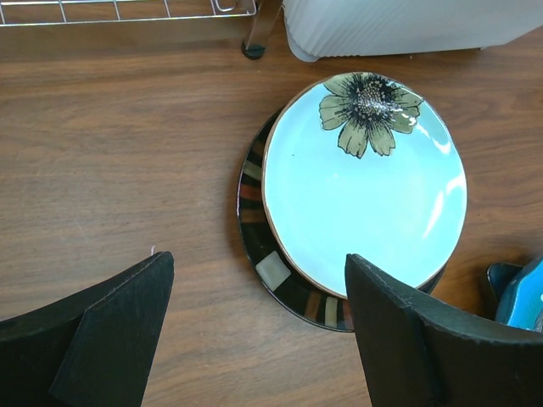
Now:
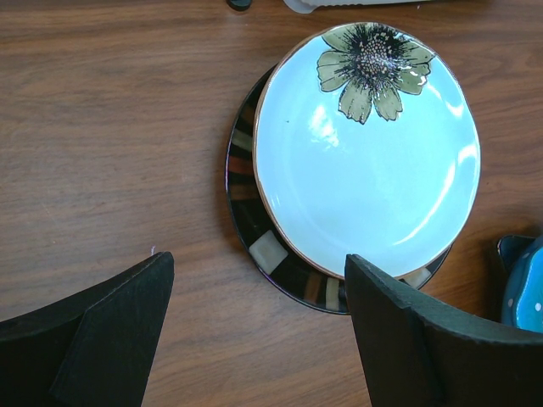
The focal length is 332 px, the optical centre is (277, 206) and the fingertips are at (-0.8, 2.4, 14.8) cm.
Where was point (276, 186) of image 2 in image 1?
[281, 211]
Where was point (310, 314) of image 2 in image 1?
[310, 331]
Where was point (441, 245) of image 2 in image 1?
[432, 268]
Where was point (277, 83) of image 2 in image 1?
[284, 122]
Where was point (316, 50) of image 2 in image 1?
[319, 95]
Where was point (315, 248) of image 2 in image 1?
[315, 268]
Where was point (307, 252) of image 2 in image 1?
[308, 271]
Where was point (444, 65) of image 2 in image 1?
[431, 109]
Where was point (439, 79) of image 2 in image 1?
[428, 120]
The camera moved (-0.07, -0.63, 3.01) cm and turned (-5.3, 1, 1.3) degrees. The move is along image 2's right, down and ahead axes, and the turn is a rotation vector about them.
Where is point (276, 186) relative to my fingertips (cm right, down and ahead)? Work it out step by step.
In image 1: (281, 211)
Lens distortion: small
With the camera's turn undone = (281, 211) rotated by (5.3, -1, -1.3) degrees = (275, 180)
Shift in y = 180 - 186 = -6 px, too small to triangulate
Estimated depth ≈ 23.1 cm
Right of the camera = (x - centre x) × depth / focal length = (276 - 277) × 23.1 / 332 = -0.1 cm
Down from the camera = (y - centre y) × depth / focal length = (186 - 206) × 23.1 / 332 = -1.4 cm
From the fingertips = (right, down, depth) - fingertips = (-0.1, -1.4, 23.1) - (-0.8, 2.4, 14.8) = (0.7, -3.8, 8.3) cm
Would closing now pinch that exact spot? no
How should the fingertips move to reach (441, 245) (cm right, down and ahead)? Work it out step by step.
In image 1: (432, 268)
Lens distortion: small
With the camera's turn undone = (432, 268) rotated by (5.3, -1, -1.3) degrees = (424, 233)
Shift in x = 424 - 441 = -17 px
Pixels from centre = 424 - 277 = 147 px
Depth = (focal length × move right - pixels from centre × move ahead) / shift = (332 × (-0.07) - 147 × 3.01) / (-17) = (-23.24 - 442.47) / (-17) = -465.71 / (-17) = 27.4 cm
Right of the camera ≈ 13.7 cm
Down from the camera ≈ 3.3 cm
From the fingertips = (right, down, depth) - fingertips = (13.7, 3.3, 27.4) - (-0.8, 2.4, 14.8) = (14.5, 0.9, 12.6) cm
Would closing now pinch that exact spot? no
